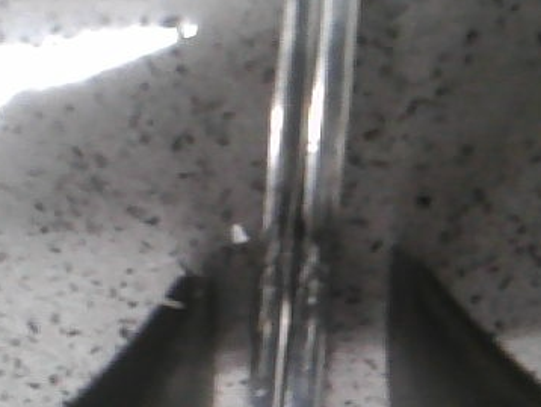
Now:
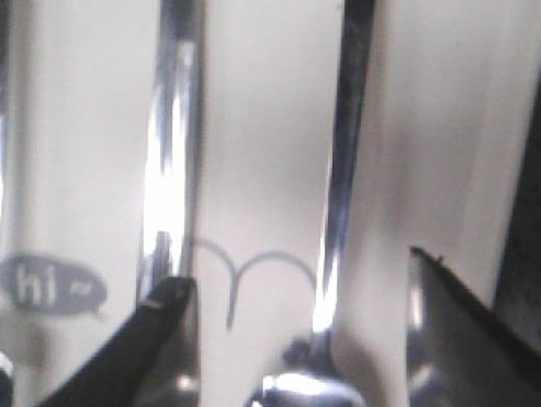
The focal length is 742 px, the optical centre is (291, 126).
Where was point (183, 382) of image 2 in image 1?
on the gripper
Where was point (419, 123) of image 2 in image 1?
out of view
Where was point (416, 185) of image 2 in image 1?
out of view
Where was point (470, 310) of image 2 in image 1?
on the gripper
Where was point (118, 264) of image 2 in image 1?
out of view
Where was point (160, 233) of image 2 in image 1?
out of view
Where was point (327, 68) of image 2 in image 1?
out of view
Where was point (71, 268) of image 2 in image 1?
out of view
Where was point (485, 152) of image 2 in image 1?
out of view
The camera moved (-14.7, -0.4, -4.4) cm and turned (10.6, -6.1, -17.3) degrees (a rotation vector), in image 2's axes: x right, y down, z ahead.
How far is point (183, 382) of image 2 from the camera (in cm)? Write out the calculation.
In image 1: it moves with the camera, so can't triangulate
Depth by eye ≈ 9.8 cm
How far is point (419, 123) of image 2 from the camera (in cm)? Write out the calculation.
In image 1: out of view, so can't triangulate
Depth by eye ≈ 17.4 cm
